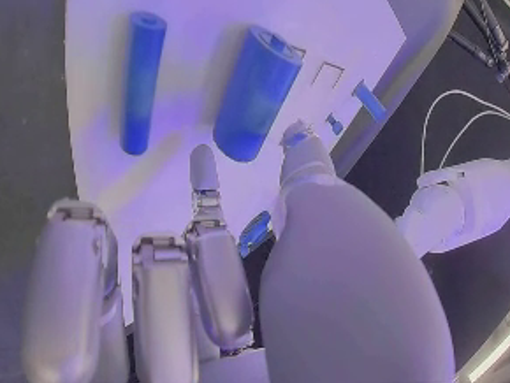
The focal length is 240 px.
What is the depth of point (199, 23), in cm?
9.3
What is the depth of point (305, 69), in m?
0.147
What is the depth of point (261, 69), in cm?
10.7
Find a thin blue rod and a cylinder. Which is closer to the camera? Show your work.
Thin blue rod: pixel (143, 79), depth ~ 7.9 cm
Cylinder: pixel (264, 90), depth ~ 11.2 cm
Comparison: 7.9 < 11.2
Closer: thin blue rod
